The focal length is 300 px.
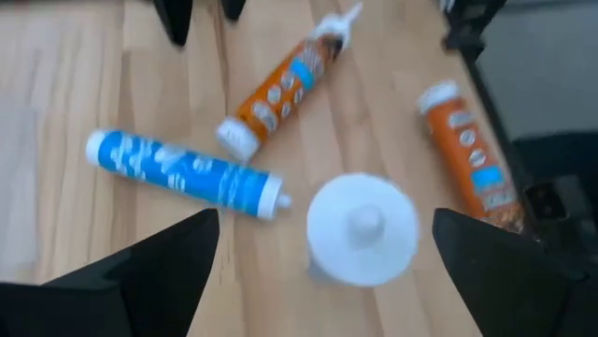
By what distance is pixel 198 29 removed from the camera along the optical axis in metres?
0.44

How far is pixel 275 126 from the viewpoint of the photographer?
355 mm

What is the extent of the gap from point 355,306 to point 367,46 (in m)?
0.35

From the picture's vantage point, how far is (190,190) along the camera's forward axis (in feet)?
1.04

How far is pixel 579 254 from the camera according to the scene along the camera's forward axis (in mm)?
315

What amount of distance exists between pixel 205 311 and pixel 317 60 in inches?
12.24

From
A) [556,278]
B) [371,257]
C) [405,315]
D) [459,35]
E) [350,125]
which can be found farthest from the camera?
[459,35]

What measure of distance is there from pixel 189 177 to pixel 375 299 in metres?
0.23

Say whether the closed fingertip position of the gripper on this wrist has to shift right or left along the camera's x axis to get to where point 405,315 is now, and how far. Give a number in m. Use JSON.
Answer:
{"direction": "right", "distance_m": 0.098}

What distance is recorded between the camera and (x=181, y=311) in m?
0.08

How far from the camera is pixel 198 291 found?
0.09 meters

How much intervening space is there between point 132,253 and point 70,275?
12 millimetres

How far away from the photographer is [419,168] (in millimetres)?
371

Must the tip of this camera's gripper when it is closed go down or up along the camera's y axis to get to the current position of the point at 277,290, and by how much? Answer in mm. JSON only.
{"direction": "down", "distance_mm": 106}

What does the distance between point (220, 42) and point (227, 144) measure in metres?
0.19

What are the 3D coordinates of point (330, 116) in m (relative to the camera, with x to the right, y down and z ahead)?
(0.037, -0.071, 0.394)

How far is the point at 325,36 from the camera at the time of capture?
14.97 inches

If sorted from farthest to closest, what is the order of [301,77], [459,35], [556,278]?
[459,35], [301,77], [556,278]

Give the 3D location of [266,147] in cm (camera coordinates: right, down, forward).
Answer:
(-4.3, -3.0, 37.7)

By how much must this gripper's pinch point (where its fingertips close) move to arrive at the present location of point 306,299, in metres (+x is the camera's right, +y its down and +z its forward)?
(-0.005, 0.114, 0.206)

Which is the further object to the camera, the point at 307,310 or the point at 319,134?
the point at 319,134

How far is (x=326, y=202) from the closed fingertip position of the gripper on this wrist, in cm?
2.5

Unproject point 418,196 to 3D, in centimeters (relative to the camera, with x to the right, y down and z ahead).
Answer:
(13.8, 2.9, 35.8)

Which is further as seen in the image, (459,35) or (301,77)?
(459,35)

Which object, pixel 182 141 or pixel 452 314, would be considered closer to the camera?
pixel 452 314

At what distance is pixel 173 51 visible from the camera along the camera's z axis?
0.43 m

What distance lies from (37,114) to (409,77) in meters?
0.50
